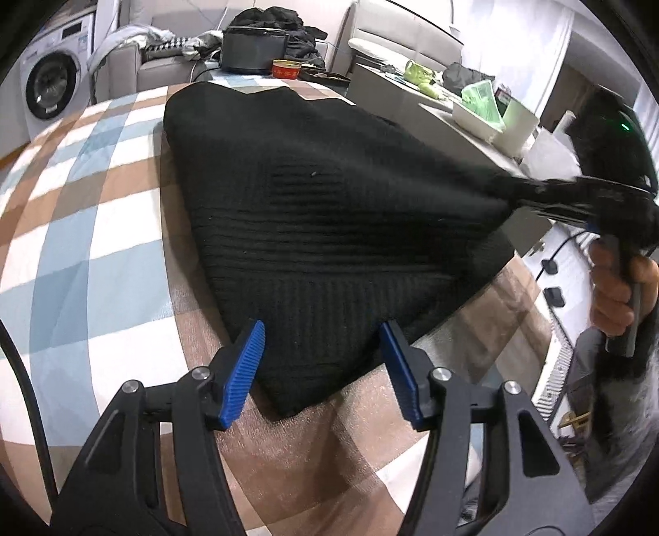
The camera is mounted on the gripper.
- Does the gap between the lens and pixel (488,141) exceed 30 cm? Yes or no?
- yes
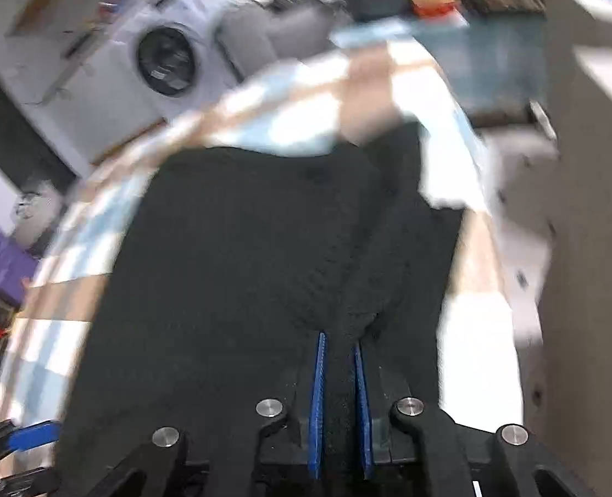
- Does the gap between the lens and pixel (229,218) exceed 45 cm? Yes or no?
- no
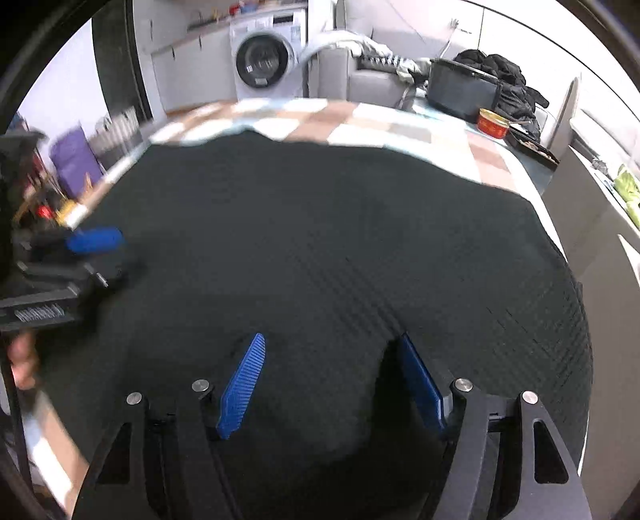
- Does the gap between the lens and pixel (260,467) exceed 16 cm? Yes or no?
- no
